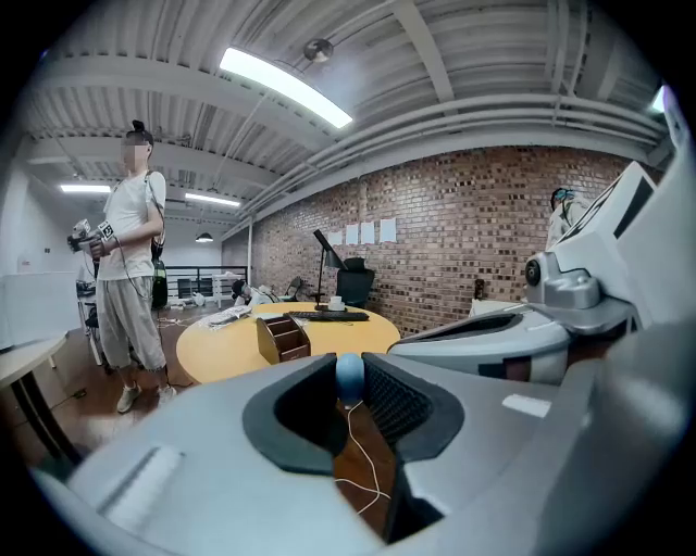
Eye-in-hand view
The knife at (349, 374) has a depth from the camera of 0.10 m.
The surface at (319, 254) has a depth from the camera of 2.85 m.
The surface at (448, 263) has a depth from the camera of 1.60 m.
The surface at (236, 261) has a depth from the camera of 4.59 m.
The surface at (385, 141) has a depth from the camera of 1.72 m.
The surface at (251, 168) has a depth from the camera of 2.65 m.
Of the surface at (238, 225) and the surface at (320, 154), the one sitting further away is the surface at (238, 225).
